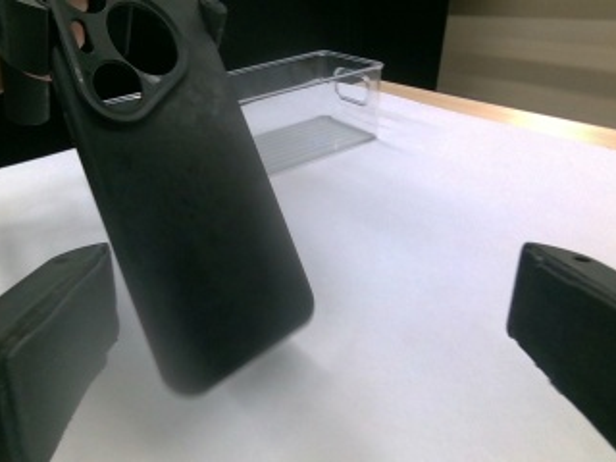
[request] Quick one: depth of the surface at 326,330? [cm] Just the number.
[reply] 22.0
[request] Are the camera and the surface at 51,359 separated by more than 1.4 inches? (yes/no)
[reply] yes
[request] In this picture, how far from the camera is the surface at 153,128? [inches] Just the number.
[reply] 5.8
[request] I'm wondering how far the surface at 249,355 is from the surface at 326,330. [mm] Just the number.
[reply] 68
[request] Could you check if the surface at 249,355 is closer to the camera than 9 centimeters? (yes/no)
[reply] no
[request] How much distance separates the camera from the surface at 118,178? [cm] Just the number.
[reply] 13.8
